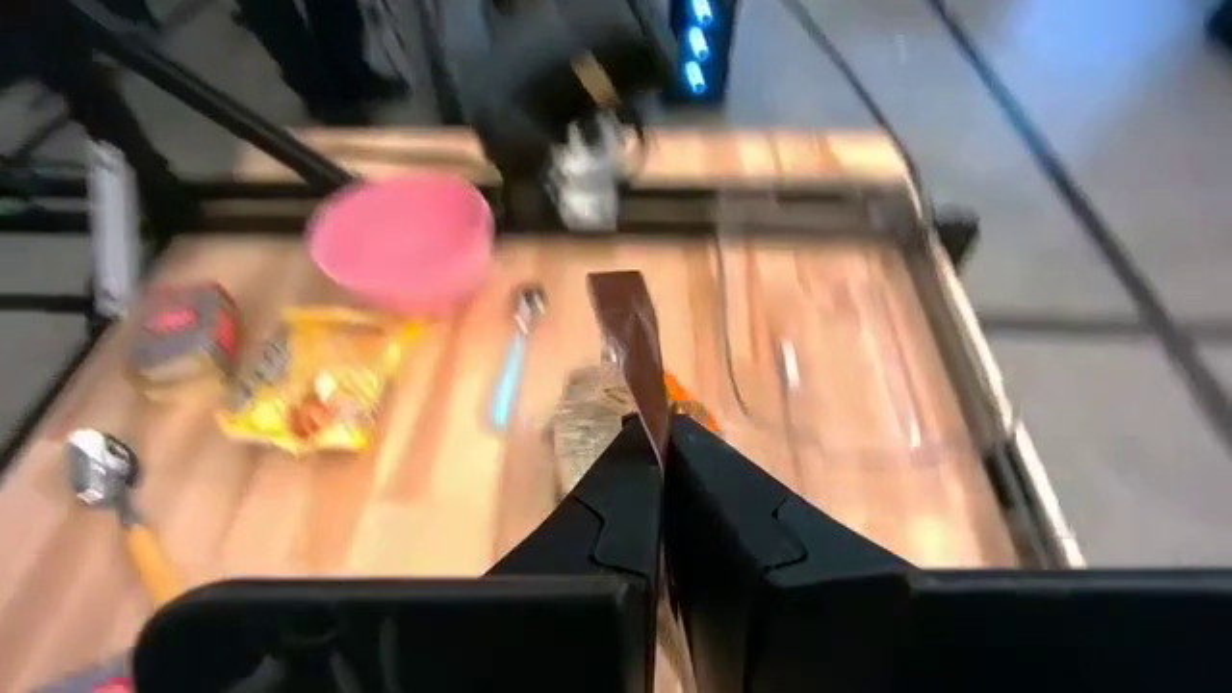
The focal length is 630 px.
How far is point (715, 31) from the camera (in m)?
2.06
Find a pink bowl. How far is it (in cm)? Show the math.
Location: (399, 231)
Edges: (310, 245), (491, 245)
Apparent size = 491 - 310 = 181 px
Physical size ≈ 15.0 cm
Distance from the camera = focal length * physical size / apparent size = 630 * 15.0 / 181 = 52.2 cm
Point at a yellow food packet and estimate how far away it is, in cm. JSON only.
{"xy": [305, 393], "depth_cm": 45.4}
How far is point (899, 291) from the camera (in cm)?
57.0
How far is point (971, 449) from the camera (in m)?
0.46
